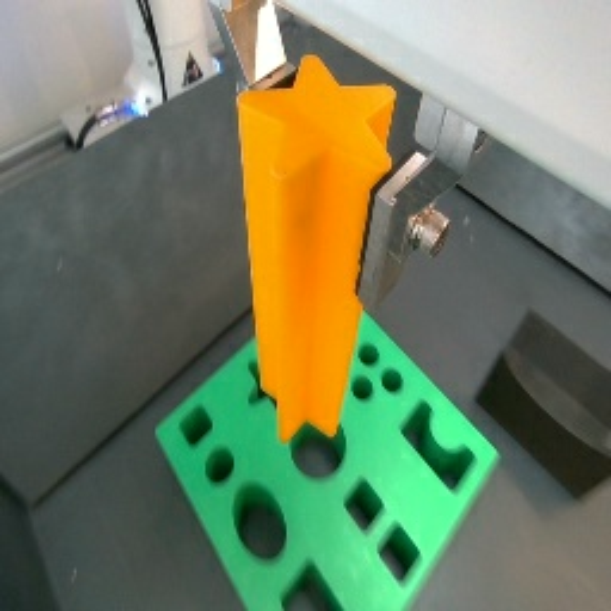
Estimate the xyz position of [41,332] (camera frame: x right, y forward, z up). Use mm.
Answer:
(-249, 359, -18)

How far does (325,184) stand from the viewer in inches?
4.99

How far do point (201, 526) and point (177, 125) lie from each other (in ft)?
1.053

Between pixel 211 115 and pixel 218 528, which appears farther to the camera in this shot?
pixel 211 115

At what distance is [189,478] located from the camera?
0.337 m

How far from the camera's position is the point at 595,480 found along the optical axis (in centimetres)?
34.9

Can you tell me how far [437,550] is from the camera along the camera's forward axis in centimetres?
30.8

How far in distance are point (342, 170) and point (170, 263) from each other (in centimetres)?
34.4

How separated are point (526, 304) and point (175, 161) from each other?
1.516 feet

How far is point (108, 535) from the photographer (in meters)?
0.361

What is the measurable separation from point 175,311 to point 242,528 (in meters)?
0.194

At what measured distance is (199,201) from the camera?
43.6 centimetres

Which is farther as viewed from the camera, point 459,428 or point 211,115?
point 211,115

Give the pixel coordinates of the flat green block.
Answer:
(204,430)

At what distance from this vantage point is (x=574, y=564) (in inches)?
13.69

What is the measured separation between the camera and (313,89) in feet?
0.431

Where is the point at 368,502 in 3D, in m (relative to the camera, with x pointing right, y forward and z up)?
(0.066, 0.349, -0.136)
